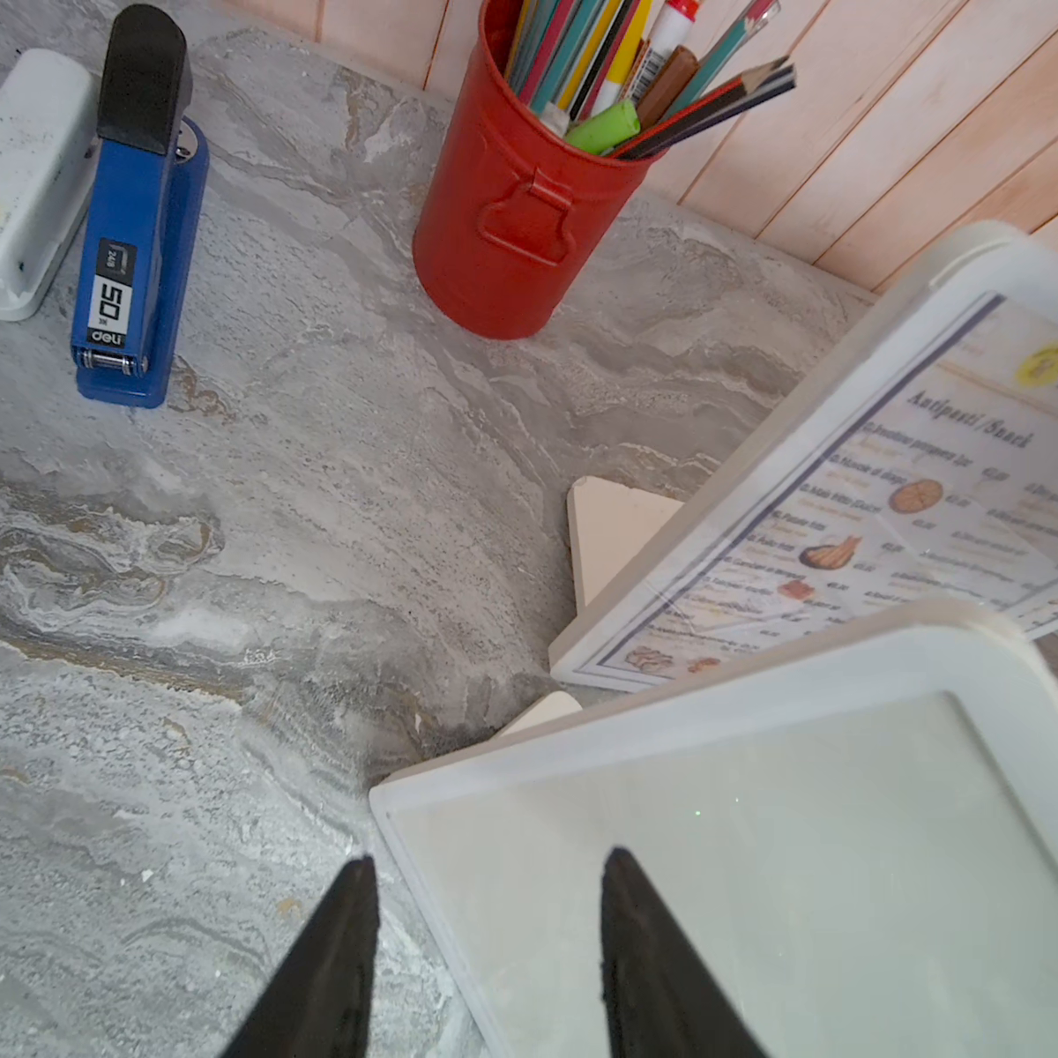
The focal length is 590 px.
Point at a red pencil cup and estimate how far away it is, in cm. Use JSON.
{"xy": [524, 200], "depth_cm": 25.3}
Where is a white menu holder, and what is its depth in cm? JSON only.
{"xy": [865, 806], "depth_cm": 10.4}
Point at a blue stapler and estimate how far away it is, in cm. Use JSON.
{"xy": [153, 156], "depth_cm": 23.7}
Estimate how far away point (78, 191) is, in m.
0.254
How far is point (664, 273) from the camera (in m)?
0.404
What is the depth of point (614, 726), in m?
0.136
